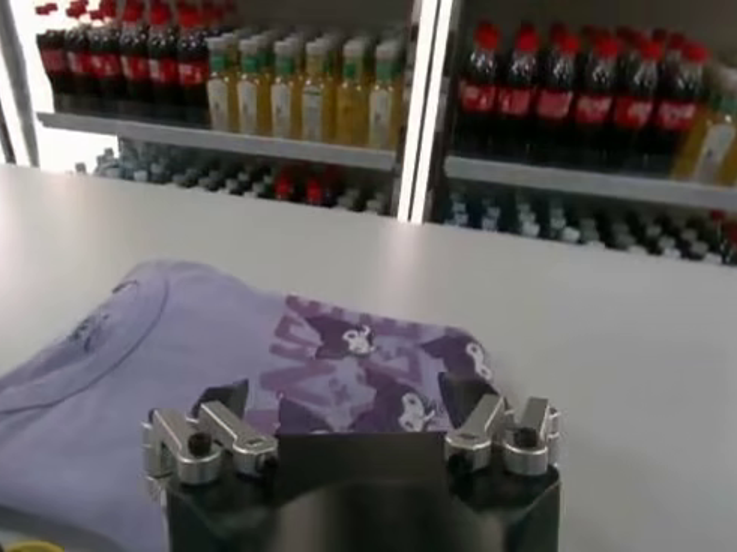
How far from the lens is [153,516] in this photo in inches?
8.82

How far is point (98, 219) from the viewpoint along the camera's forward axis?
494 millimetres

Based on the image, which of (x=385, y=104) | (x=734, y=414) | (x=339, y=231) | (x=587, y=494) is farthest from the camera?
(x=385, y=104)

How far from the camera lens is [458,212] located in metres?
1.197

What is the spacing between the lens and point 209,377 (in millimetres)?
300

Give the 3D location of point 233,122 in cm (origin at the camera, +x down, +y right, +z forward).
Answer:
(-34.3, -30.4, 109.6)

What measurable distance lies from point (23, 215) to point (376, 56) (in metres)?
0.769

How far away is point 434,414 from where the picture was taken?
29.4cm

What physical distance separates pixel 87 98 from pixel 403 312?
3.665 ft

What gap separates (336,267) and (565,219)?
821 millimetres

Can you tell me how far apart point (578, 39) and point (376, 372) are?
39.36 inches

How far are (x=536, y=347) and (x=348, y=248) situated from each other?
0.644ft

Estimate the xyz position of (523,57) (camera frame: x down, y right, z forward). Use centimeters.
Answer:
(-40.8, 28.7, 95.4)

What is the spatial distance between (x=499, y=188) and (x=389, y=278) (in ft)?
2.985

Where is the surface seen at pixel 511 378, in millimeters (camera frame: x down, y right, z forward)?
(69, 95, 339)

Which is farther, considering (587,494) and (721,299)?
(721,299)

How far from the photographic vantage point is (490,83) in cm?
97.1

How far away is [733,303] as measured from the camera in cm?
44.7

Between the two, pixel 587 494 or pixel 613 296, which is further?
pixel 613 296

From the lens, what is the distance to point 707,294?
457 millimetres

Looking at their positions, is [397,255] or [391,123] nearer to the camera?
[397,255]

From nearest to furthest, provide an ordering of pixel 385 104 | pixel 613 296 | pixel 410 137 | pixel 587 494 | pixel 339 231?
1. pixel 587 494
2. pixel 613 296
3. pixel 339 231
4. pixel 410 137
5. pixel 385 104

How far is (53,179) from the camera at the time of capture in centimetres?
57.9
